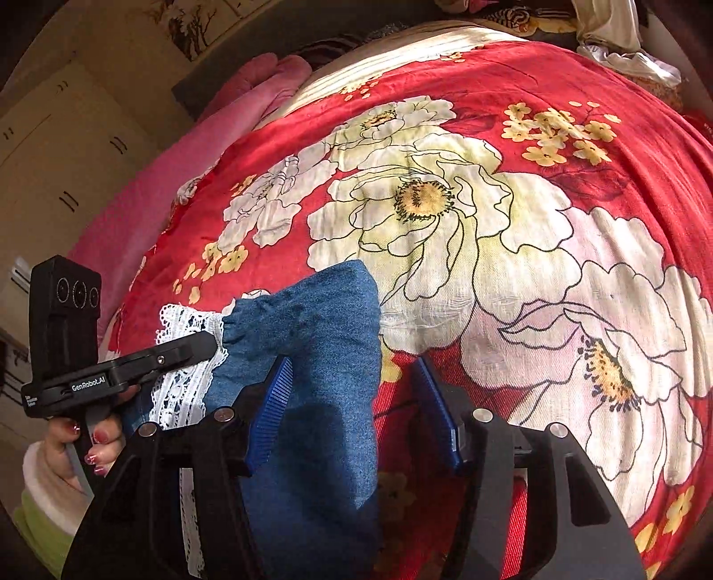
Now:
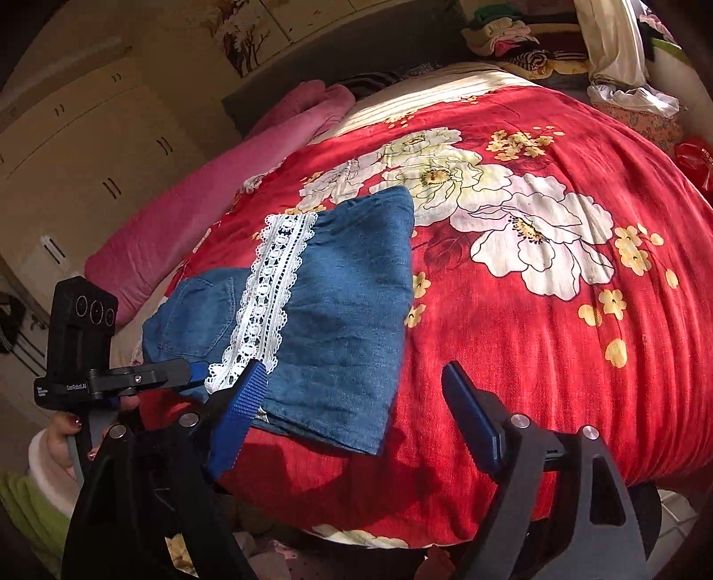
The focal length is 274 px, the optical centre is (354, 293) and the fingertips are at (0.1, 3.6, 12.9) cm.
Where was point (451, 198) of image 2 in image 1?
[460, 270]
